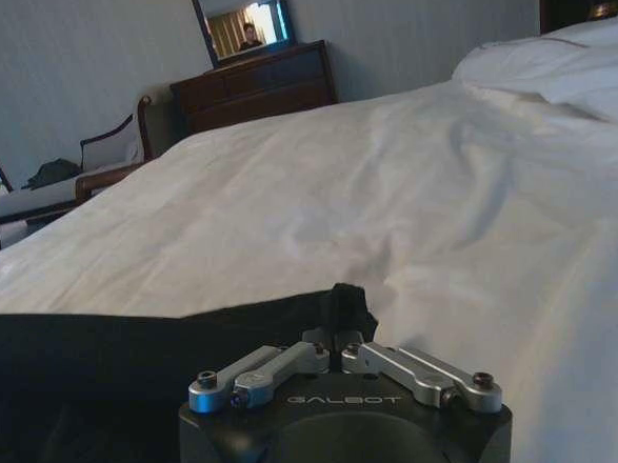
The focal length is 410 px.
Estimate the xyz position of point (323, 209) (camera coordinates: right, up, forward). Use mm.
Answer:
(20, 28, 548)

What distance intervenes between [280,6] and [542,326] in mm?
3379

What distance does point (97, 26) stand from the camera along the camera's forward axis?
3356mm

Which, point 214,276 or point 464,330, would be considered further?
point 214,276

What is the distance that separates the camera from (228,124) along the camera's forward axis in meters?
3.065

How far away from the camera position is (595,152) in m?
0.520

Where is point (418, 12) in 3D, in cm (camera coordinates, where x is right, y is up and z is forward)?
(82.2, 165.0, 312.1)

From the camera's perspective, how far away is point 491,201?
1.460 feet

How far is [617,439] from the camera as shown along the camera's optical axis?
0.192 metres

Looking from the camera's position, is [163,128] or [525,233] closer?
[525,233]

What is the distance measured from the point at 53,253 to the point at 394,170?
0.547m

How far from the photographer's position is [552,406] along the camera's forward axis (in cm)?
21.2

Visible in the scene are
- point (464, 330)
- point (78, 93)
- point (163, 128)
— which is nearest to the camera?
point (464, 330)

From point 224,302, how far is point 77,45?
12.716ft

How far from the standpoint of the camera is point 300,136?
101.6cm

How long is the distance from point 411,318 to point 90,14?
3.953 m

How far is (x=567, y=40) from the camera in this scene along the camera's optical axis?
0.816 m

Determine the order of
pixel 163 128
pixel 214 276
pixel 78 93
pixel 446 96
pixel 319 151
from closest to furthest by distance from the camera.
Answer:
pixel 214 276
pixel 319 151
pixel 446 96
pixel 163 128
pixel 78 93

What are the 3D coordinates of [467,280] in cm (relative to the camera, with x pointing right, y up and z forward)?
(12.7, -3.9, 32.8)

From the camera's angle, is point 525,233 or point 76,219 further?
point 76,219

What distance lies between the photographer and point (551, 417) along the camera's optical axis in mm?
207

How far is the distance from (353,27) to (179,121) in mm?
1552

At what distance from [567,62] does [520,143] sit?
26.9 cm
